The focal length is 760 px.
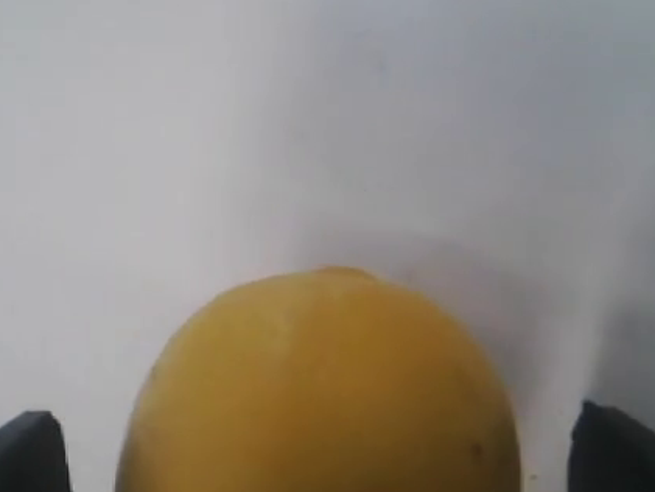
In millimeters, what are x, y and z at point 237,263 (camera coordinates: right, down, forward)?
(-20, 4, 173)

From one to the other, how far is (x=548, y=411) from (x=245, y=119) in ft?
0.32

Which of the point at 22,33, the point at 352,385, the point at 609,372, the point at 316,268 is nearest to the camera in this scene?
the point at 352,385

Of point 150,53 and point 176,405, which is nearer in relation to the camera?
point 176,405

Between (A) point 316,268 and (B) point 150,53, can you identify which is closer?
(A) point 316,268

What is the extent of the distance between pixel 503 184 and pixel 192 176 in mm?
73

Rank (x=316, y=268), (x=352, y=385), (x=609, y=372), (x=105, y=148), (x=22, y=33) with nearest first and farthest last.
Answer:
(x=352, y=385), (x=609, y=372), (x=316, y=268), (x=105, y=148), (x=22, y=33)

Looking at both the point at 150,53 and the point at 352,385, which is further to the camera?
the point at 150,53

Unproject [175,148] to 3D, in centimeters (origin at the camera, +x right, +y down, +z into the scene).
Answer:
(-3.8, -2.4, 18.8)

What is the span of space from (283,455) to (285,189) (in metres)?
0.09

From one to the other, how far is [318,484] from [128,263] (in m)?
0.10

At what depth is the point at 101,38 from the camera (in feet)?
0.68

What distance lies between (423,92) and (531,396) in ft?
0.23

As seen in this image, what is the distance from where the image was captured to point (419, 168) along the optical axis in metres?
0.17

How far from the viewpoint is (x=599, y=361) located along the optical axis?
14.3cm

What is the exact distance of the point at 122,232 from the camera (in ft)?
0.61

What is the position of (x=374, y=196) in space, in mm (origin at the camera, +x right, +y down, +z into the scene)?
(10, -11, 168)

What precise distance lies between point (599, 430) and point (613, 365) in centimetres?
3.8

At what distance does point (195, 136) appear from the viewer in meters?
0.19

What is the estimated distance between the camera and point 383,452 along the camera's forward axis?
97mm

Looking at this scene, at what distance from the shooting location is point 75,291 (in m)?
0.18

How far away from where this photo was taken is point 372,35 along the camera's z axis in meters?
0.18

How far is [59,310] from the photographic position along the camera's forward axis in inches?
7.23
